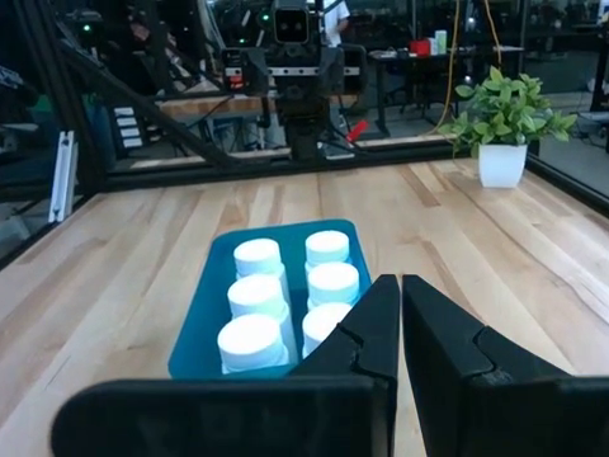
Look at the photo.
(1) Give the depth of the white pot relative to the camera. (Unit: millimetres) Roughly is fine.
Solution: Somewhere near 580 millimetres.
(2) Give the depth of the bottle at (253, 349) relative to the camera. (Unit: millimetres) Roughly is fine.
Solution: Somewhere near 217 millimetres.
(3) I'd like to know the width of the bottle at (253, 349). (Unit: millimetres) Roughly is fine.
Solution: I'd estimate 33 millimetres.
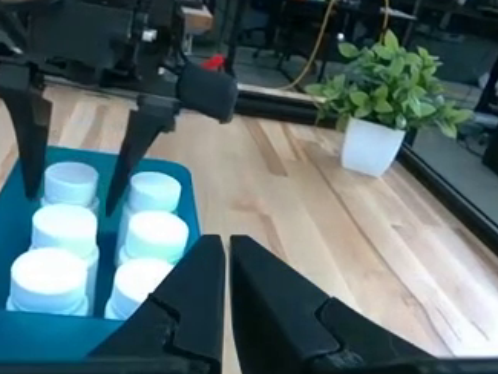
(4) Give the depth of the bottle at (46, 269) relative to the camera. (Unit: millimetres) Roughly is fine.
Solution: Somewhere near 227 millimetres.
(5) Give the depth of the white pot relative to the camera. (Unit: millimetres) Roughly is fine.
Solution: Somewhere near 585 millimetres.
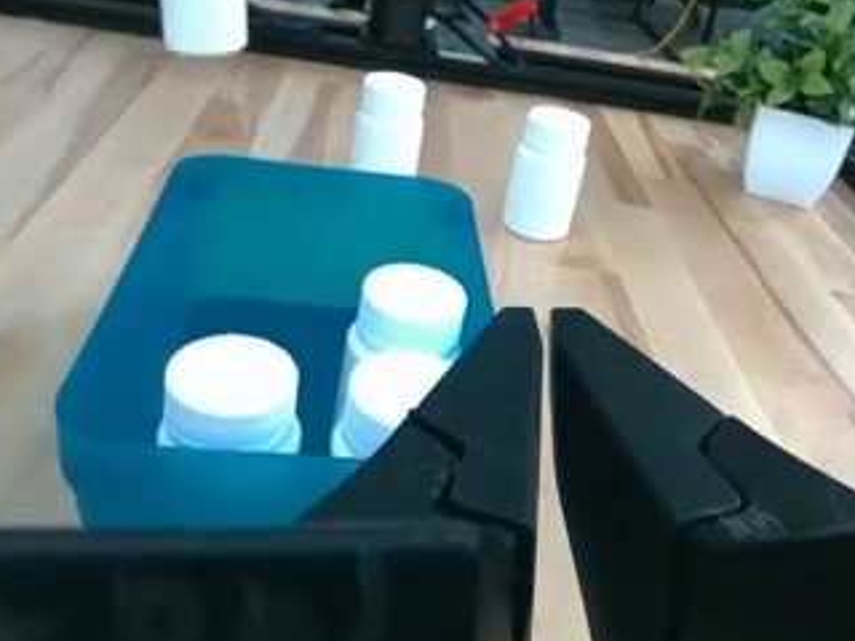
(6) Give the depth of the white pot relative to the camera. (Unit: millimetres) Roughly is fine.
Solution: Somewhere near 587 millimetres.
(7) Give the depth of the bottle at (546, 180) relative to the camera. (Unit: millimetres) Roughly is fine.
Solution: Somewhere near 485 millimetres.
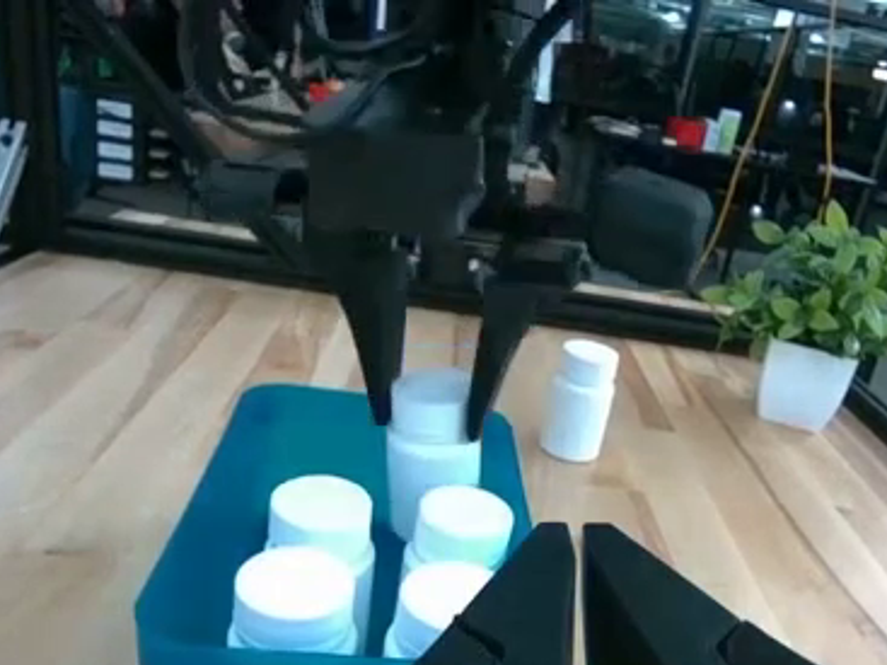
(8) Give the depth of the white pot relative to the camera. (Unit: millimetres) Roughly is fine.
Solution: Somewhere near 591 millimetres.
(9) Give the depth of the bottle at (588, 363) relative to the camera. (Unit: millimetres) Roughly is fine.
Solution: Somewhere near 477 millimetres.
